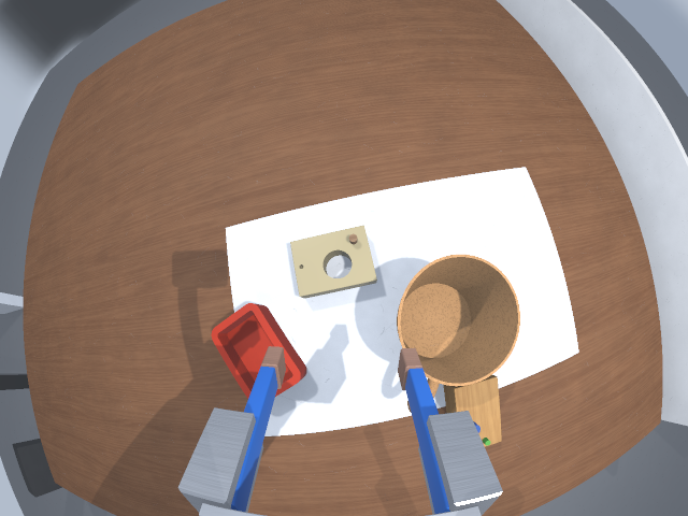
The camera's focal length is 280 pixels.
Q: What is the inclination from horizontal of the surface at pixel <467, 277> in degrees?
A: 84
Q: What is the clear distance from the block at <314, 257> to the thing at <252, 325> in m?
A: 0.04
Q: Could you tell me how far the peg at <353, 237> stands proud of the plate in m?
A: 0.01
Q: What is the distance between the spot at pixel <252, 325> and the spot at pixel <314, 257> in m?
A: 0.10
